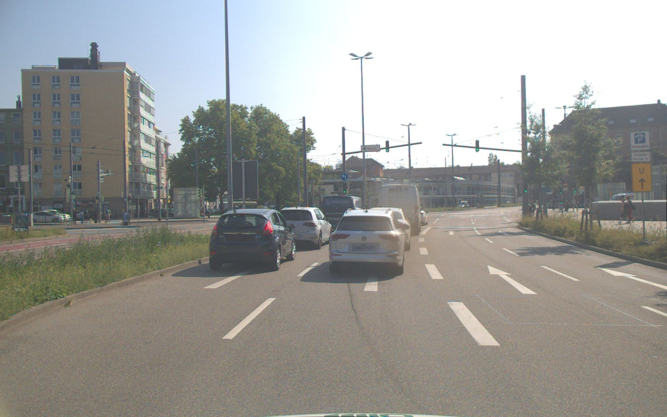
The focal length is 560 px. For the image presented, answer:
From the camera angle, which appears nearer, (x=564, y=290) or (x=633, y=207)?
(x=564, y=290)

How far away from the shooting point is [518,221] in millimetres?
40030

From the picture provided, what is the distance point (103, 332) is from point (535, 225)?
97.6ft

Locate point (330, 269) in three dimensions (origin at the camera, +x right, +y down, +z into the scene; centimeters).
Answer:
(-20, 149, 1363)

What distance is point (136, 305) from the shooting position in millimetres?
8623

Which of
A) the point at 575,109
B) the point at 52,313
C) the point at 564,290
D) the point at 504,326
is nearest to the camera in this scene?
the point at 504,326

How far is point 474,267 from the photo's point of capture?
14.2 metres

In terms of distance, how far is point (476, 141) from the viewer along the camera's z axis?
43.0 meters

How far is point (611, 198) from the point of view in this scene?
5030 cm

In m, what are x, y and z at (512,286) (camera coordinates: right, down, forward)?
(3.40, 1.51, 10.98)

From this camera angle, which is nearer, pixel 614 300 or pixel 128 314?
pixel 128 314

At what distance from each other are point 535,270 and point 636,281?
2508mm

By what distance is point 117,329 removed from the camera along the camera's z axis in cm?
681

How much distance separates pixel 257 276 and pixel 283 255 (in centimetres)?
192

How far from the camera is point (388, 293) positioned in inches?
395

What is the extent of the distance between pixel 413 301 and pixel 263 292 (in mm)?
2764

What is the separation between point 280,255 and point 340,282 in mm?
2890

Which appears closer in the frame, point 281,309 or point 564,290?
point 281,309

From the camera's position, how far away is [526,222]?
37.1 metres

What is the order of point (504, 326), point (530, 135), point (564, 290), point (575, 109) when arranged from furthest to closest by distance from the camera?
point (530, 135) → point (575, 109) → point (564, 290) → point (504, 326)

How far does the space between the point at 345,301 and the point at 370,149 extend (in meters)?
35.1

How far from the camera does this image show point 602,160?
22213mm

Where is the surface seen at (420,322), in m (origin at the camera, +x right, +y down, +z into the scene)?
(1.10, 1.51, 7.59)
